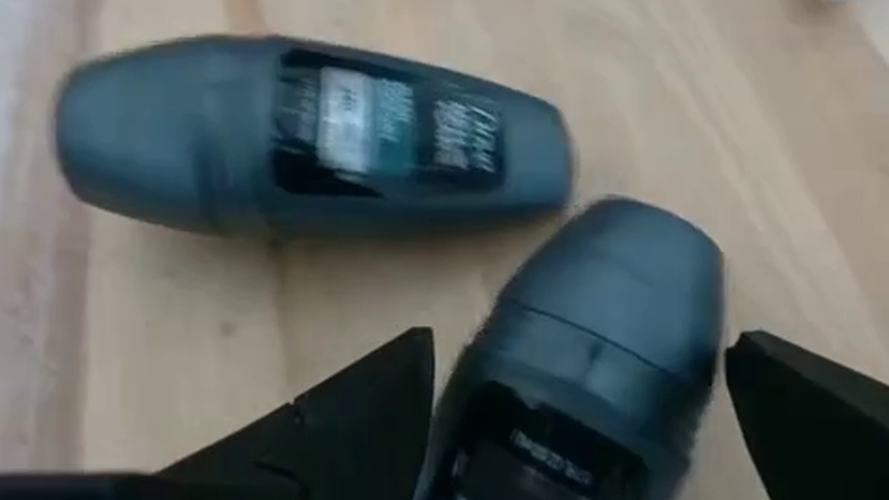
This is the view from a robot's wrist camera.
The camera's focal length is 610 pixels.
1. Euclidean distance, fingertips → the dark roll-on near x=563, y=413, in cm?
1.8 cm.
